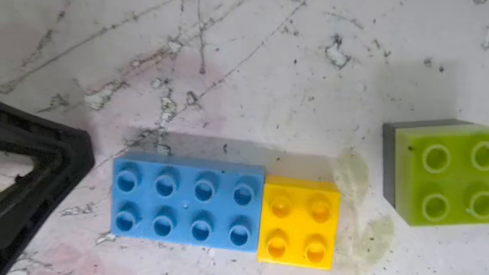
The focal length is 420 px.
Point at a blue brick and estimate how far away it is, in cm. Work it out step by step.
Location: (186, 201)
Edge pixels: (112, 192), (261, 210)
Apparent span = sqrt((261 - 112)^2 + (210 - 192)^2) = 150 px
Real span ≈ 6.2 cm
Depth = focal length * real span / apparent span = 420 * 6.2 / 150 = 17.4 cm
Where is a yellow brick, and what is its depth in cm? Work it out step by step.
Location: (299, 227)
Edge pixels: (261, 218), (337, 227)
Apparent span = sqrt((337 - 261)^2 + (227 - 218)^2) = 77 px
Real span ≈ 3.1 cm
Depth = focal length * real span / apparent span = 420 * 3.1 / 77 = 16.9 cm
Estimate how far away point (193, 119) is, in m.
0.191
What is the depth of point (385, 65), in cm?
18.2
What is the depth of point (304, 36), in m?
0.182
